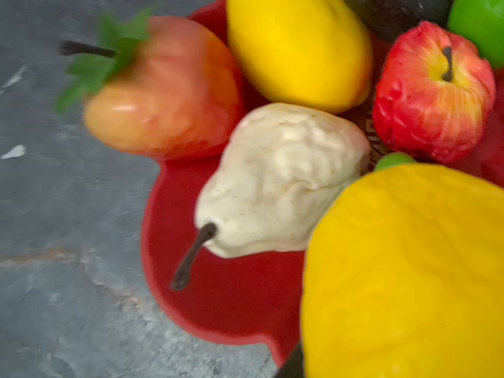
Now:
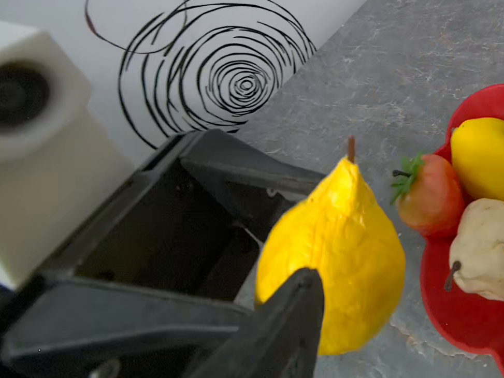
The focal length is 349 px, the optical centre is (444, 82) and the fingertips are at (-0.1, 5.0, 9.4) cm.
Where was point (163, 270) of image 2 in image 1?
out of view
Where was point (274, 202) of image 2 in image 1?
out of view
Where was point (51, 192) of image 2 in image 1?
out of view
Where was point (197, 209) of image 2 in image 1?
out of view
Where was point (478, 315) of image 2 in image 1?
[241, 283]
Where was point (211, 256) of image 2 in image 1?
out of view
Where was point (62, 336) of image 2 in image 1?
out of view
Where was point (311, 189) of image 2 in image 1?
out of view
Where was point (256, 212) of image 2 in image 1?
out of view
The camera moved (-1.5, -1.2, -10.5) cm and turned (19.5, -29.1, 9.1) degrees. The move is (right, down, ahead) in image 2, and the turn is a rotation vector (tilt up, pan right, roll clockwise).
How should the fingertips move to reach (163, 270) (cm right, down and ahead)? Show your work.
In image 1: out of view, so can't triangulate
Depth ≈ 14.9 cm
Right of the camera ≈ -12.0 cm
Down from the camera ≈ 7.5 cm
Offset = (right, down, depth) - fingertips = (-12.0, 7.5, 14.9) - (-0.1, 5.0, 9.4) = (-11.9, 2.5, 5.5) cm
If I closed now, would that point be between the fingertips? no
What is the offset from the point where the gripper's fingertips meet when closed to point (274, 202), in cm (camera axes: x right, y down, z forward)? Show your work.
In image 1: out of view, so can't triangulate
Depth ≈ 17.8 cm
Right of the camera ≈ -8.7 cm
Down from the camera ≈ 5.7 cm
Offset = (right, down, depth) - fingertips = (-8.7, 5.7, 17.8) - (-0.1, 5.0, 9.4) = (-8.6, 0.7, 8.4) cm
If I closed now, would that point be between the fingertips? no
